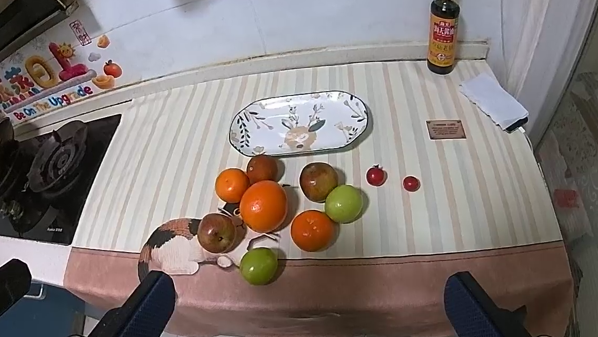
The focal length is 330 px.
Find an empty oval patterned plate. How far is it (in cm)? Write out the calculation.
Position in the image: (253, 134)
Endpoints: (229, 132), (371, 117)
Size in the image = sqrt((371 - 229)^2 + (132 - 117)^2) = 143 px
Real size ≈ 28.4 cm
Depth = focal length * real size / size in the image = 330 * 28.4 / 143 = 65.5 cm
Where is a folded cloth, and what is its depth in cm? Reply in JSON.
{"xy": [492, 101], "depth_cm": 59.4}
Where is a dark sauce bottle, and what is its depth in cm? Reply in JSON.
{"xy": [442, 32], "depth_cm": 58.8}
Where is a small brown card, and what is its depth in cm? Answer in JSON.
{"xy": [444, 130], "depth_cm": 59.2}
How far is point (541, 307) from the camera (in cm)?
44.0
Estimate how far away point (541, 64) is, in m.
0.532
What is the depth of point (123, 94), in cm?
81.8
